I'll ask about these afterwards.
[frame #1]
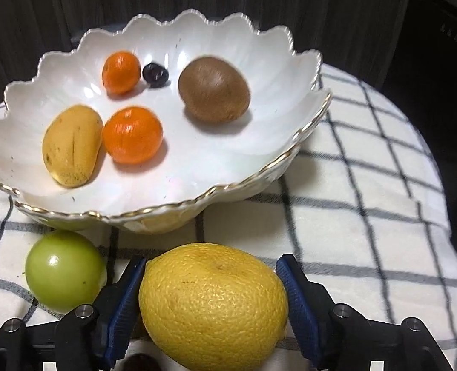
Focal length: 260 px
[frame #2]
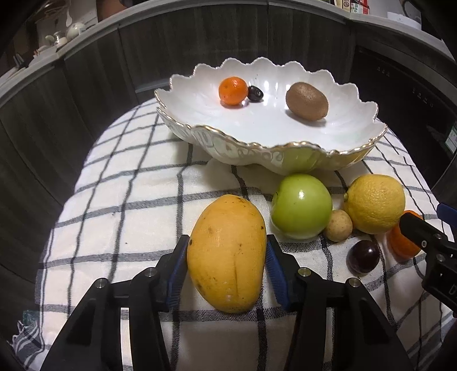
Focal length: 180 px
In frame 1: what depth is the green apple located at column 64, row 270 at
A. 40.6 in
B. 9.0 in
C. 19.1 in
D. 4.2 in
D
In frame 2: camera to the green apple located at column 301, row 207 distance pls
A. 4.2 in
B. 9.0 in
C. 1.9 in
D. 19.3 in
A
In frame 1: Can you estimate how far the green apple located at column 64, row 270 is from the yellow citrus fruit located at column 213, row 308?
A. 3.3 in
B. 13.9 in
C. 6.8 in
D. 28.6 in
A
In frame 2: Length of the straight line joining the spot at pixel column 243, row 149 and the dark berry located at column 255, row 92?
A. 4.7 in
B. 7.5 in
B
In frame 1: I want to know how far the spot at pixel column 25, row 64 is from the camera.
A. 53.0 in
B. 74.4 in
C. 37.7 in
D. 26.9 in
D
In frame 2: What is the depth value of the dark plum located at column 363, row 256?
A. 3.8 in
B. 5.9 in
A
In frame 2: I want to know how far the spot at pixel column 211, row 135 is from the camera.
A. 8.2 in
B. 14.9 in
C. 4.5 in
C
